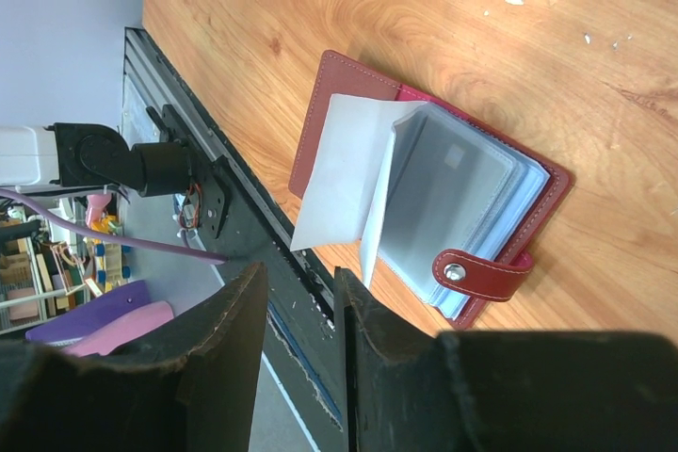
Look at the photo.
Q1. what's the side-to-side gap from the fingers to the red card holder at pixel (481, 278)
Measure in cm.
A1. 8.2 to the right

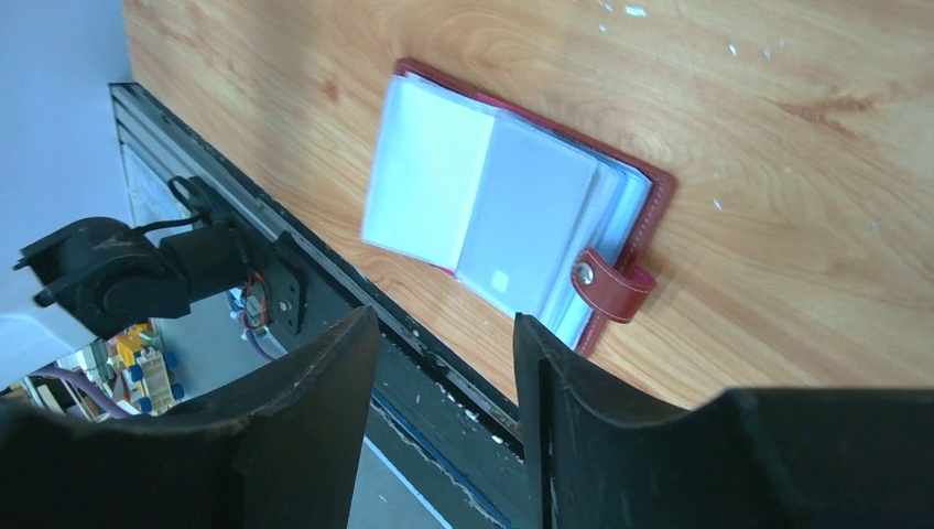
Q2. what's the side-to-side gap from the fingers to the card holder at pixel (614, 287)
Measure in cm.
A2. 6.8 to the right

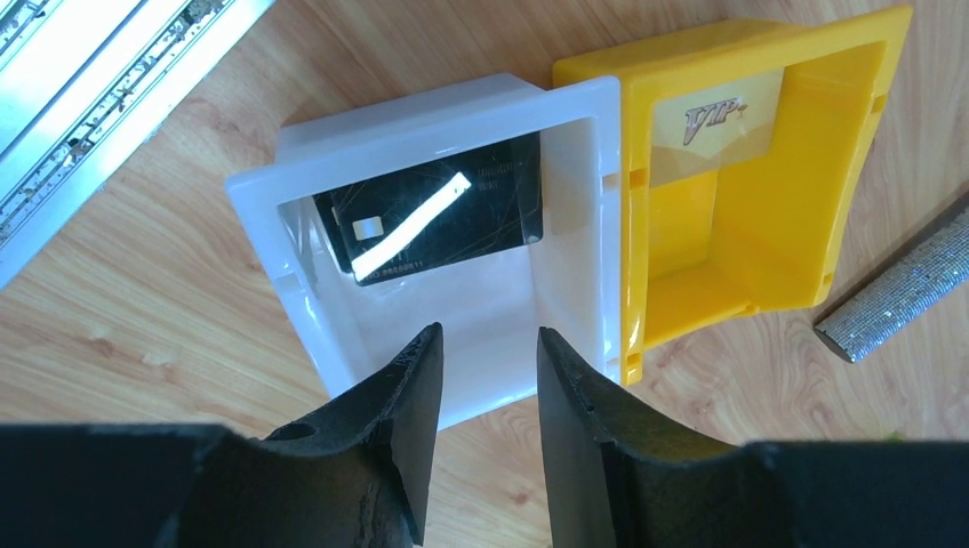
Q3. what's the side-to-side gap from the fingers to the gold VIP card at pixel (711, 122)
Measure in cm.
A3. 9.8 to the right

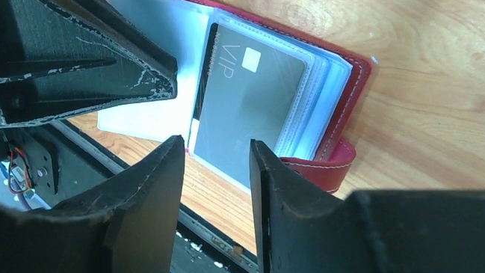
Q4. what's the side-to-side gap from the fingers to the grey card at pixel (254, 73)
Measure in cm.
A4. 1.9 to the right

